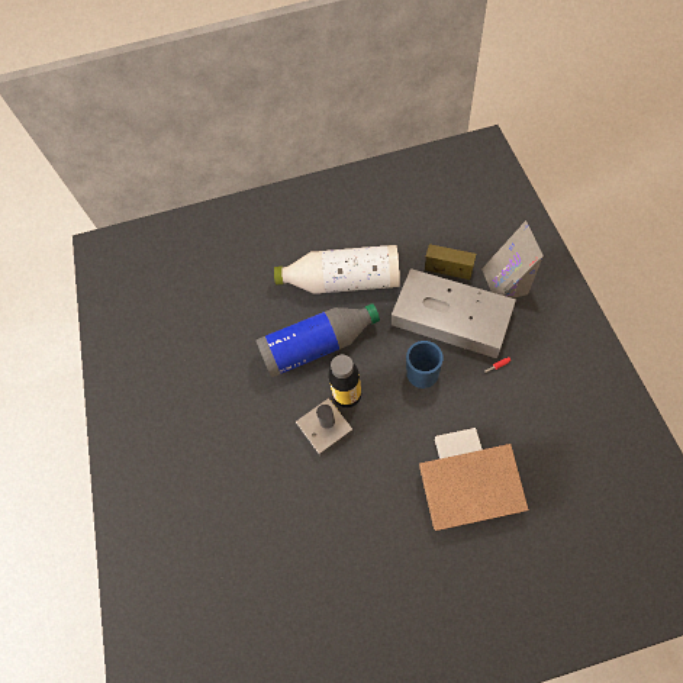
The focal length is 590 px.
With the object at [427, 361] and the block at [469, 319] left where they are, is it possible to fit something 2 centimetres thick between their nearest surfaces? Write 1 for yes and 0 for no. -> 1
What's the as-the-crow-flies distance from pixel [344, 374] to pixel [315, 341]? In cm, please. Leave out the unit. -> 11
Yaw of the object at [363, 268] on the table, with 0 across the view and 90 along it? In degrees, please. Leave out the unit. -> 3
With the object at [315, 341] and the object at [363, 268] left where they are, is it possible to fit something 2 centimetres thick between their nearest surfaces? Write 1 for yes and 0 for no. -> 1
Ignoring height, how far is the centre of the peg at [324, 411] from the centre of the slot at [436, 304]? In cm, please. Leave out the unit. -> 25
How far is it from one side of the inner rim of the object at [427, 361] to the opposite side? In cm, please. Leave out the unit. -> 5
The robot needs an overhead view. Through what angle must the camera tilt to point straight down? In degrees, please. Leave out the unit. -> 27
